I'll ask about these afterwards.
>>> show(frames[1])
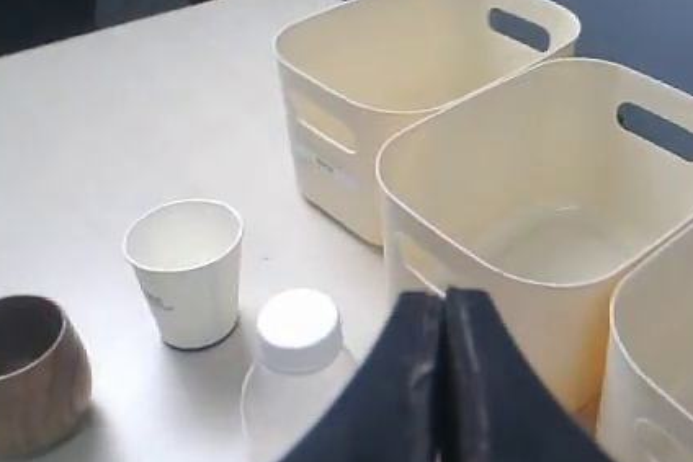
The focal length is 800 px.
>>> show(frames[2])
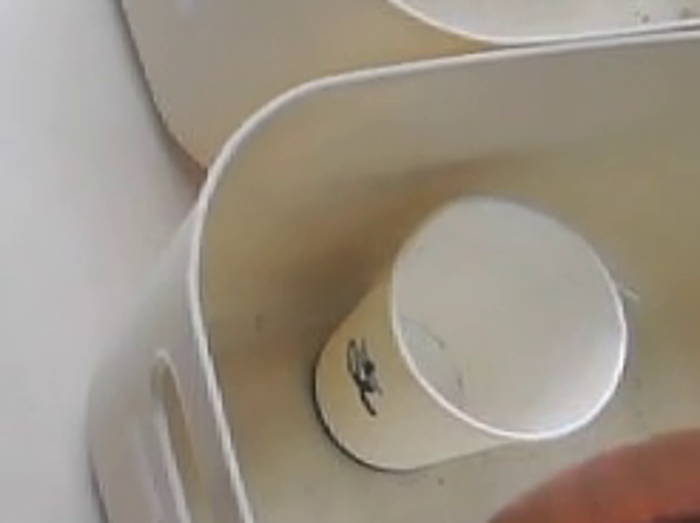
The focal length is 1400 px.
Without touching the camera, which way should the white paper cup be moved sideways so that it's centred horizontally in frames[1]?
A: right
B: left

A

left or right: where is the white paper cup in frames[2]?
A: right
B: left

A

